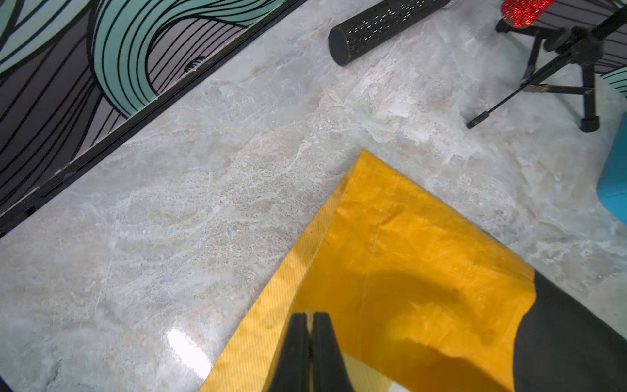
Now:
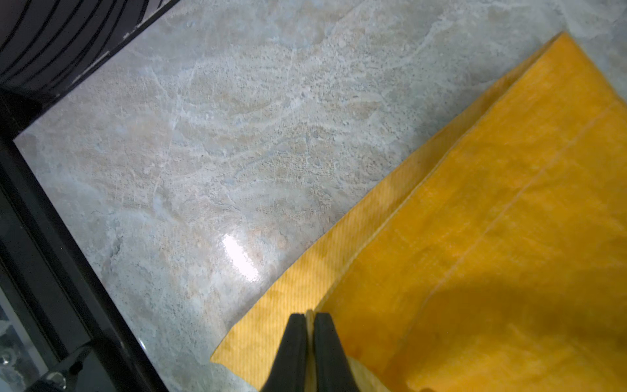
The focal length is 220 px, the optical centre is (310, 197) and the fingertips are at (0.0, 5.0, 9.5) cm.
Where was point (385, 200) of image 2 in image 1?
[295, 263]
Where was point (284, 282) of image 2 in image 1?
[228, 352]
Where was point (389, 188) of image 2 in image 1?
[295, 254]
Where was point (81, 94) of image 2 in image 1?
[16, 236]
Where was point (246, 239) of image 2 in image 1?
[187, 325]
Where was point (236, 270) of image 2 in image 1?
[182, 356]
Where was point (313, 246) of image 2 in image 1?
[247, 314]
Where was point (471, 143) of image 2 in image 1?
[345, 203]
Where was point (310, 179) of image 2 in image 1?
[235, 262]
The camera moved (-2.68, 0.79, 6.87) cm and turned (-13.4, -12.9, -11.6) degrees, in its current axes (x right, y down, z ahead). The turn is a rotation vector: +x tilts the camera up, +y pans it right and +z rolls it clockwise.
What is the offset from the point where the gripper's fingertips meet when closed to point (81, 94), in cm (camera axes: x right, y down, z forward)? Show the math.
In image 1: (16, 236)
Lens distortion: small, but non-square pixels can throw off triangulation
Estimated depth: about 16.6 cm
Right of the camera: about -17.4 cm
Down from the camera: about -7.3 cm
Offset = (right, down, depth) - fingertips = (-17.4, -7.3, 16.6) - (0.0, 5.0, 9.5) = (-17.4, -12.3, 7.1) cm
Would closing now pinch that exact spot? no
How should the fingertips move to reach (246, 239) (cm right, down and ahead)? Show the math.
In image 1: (187, 325)
Lens distortion: small
Corrected for the turn = (187, 325) rotated by (13.4, 12.9, 11.6) degrees = (239, 238)
Parallax in x = 239 - 246 = -7 px, too small to triangulate
Estimated depth: about 15.5 cm
Right of the camera: about -4.5 cm
Down from the camera: about 2.8 cm
Offset = (right, down, depth) - fingertips = (-4.5, 2.8, 15.5) - (0.0, 5.0, 9.5) = (-4.5, -2.2, 6.0) cm
Would closing now pinch that exact spot? no
